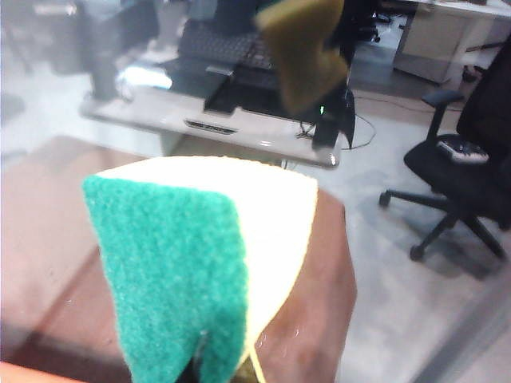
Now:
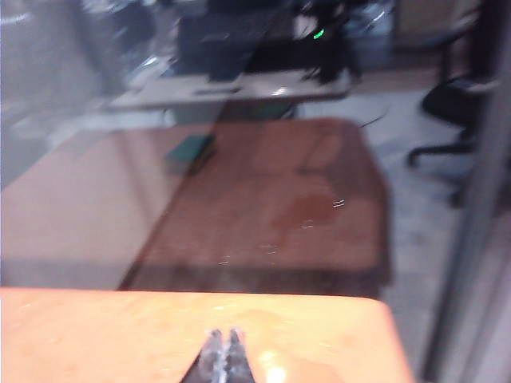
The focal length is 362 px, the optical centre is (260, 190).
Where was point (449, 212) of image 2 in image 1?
[409, 263]
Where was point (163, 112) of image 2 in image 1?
[152, 133]
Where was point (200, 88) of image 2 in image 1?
[193, 118]
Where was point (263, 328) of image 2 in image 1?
out of view
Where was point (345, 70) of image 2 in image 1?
[341, 136]
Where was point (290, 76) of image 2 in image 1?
[284, 126]
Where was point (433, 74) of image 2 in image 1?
[424, 108]
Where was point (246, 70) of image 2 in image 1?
[243, 106]
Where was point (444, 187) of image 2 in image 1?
[409, 234]
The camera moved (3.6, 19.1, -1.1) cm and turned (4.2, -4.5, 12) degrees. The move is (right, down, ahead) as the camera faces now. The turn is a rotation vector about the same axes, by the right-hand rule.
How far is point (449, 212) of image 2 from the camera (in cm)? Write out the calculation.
In image 1: (409, 263)
Lens distortion: small
Corrected for the turn = (409, 263) rotated by (-4.2, 4.5, -12) degrees = (461, 257)
Shift in y = 257 - 212 = 45 px
Pixels from centre = 257 - 190 = 67 px
Depth = (focal length · move down - pixels from centre · move ahead) / shift = (362 · 19.1 - 67 · (-1.1)) / 45 = (6914.2 - (-73.7)) / 45 = 6987.9 / 45 = 155.3 cm
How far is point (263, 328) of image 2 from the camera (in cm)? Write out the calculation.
In image 1: out of view, so can't triangulate
Depth by eye ≈ 41.0 cm
